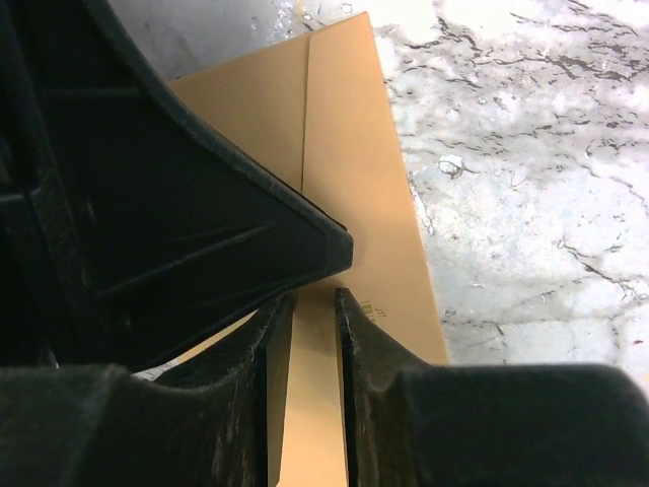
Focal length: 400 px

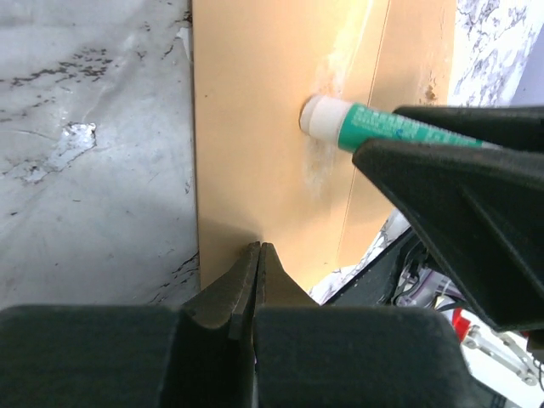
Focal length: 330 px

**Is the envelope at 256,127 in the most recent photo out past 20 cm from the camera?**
No.

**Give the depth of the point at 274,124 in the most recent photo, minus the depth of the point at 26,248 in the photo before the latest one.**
5.9 cm.

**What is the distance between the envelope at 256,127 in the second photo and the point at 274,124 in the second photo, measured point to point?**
Approximately 0.9 cm.

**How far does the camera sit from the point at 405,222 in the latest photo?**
Approximately 33.2 cm.

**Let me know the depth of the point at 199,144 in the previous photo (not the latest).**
Approximately 9.0 cm.

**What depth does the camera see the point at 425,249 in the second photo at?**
Approximately 40.9 cm.

